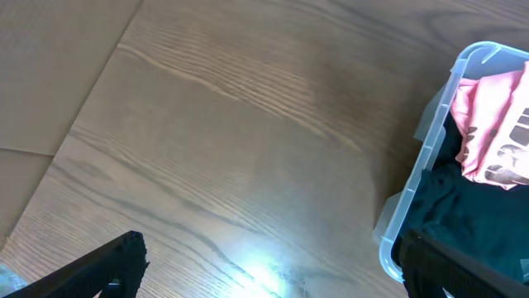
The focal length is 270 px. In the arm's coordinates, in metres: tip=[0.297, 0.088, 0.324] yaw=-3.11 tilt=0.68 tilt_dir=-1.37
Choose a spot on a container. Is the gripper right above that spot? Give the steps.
Container: pixel (489, 58)
Spot straight below the gripper: (294, 215)
Offset right in the image ≈ 0.234 m
Offset up in the image ≈ 0.184 m
Image right, in the arm's axes = (cos(yaw), sin(yaw)) = (cos(-3.11), sin(-3.11)) = (-1.000, -0.032)
Image up, in the arm's axes = (-sin(yaw), cos(yaw)) = (0.032, -1.000)
Move = offset right × image right + offset up × image up = 0.234 × (-1.000, -0.032) + 0.184 × (0.032, -1.000) = (-0.228, -0.191) m
Goal = tip + move = (0.297, 0.088) + (-0.228, -0.191) = (0.069, -0.103) m
Length of the move = √((-0.228)² + (-0.191)²) = 0.297 m
Lined up (within 0.02 m)? 0.297 ≥ 0.02, so no
